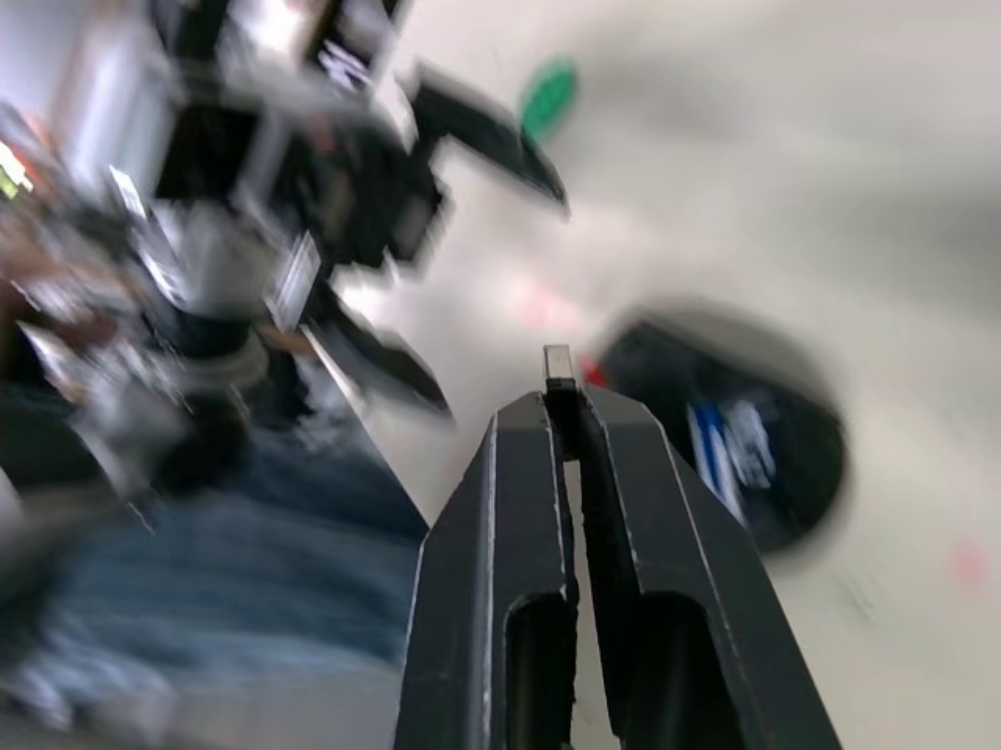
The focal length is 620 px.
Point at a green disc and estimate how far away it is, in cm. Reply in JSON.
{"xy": [551, 92], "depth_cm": 35.7}
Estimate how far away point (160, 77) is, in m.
0.166
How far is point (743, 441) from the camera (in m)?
0.178
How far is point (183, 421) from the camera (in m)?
0.312
